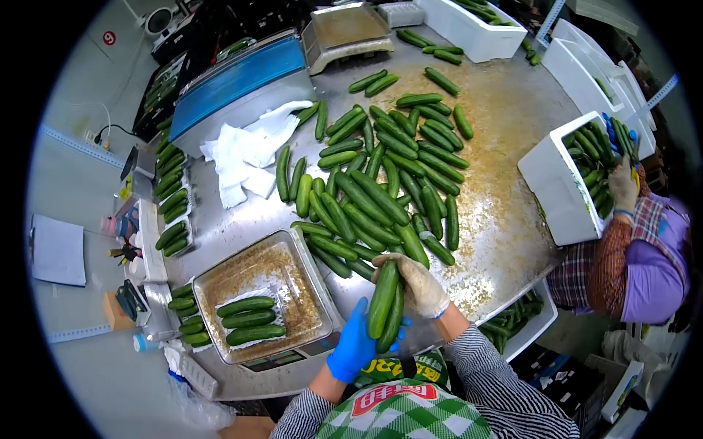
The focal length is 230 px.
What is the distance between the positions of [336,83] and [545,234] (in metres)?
0.83

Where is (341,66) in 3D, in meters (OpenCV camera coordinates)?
(-0.094, -0.585, 0.689)

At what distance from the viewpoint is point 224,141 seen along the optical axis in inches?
21.20

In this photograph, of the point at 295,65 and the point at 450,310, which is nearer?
the point at 450,310

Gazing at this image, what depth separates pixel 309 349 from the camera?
466 millimetres

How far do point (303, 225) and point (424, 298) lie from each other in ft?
1.08

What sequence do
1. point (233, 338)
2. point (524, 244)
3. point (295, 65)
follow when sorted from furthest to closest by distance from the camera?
point (524, 244)
point (295, 65)
point (233, 338)

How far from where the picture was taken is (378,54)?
654 millimetres

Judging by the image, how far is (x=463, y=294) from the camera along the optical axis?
51.0 cm

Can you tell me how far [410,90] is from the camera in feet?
2.06

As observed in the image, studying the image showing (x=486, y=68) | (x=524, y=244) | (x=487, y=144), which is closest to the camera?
(x=524, y=244)

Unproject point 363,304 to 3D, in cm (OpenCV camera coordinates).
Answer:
(-0.5, 12.9, 33.8)

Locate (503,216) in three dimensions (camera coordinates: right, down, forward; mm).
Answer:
(381, -15, 541)

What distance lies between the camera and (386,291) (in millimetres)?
338

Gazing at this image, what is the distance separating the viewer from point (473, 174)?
0.56 metres

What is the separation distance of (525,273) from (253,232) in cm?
77.7

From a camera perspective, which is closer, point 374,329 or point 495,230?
point 374,329

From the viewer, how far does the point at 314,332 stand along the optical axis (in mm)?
410

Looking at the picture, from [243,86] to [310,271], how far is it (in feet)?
1.74

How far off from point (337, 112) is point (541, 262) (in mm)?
766

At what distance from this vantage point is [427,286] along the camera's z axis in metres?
0.34

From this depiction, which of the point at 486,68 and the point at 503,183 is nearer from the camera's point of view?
the point at 503,183

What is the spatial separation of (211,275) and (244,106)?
0.47 meters
